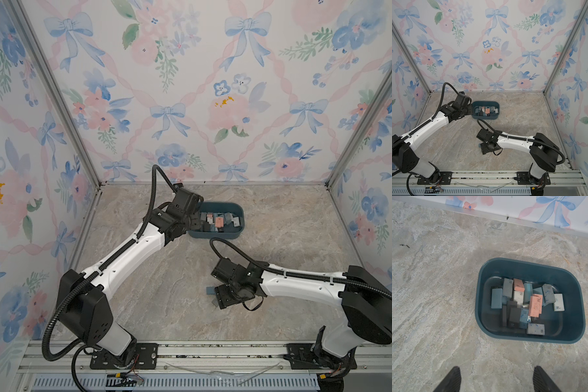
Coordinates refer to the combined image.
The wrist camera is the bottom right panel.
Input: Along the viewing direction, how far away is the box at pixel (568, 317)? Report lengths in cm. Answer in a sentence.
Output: Seen from the camera, the box at pixel (568, 317) lies at a depth of 30.9 cm.
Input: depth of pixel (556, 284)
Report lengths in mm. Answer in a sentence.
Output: The distance from the camera to pixel (556, 284) is 343 mm.
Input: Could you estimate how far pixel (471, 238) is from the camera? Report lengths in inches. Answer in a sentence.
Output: The range from the camera to pixel (471, 238) is 14.5 in.
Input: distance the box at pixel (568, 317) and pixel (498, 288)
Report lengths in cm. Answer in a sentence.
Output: The distance from the box at pixel (568, 317) to pixel (498, 288) is 19.1 cm.
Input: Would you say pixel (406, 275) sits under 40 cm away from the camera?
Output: Yes.
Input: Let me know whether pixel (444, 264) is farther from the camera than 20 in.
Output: No.
